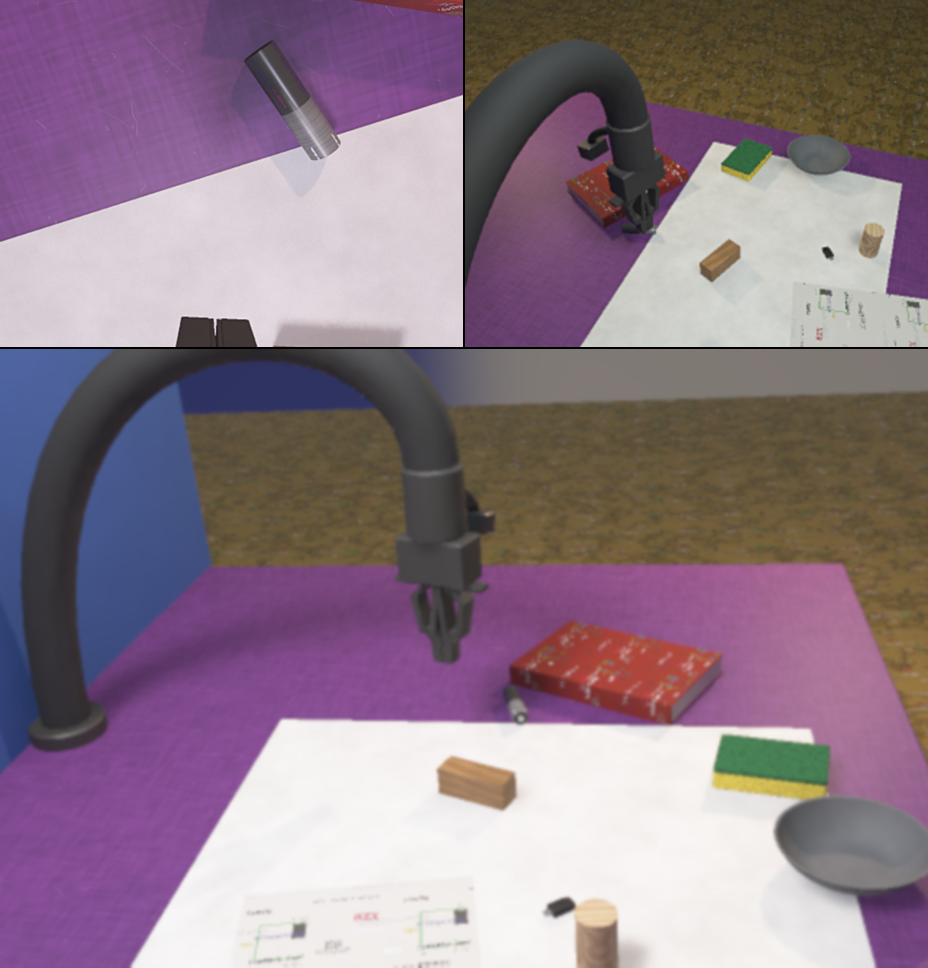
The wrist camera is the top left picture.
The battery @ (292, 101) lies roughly 0.115 meters from the fingertips.
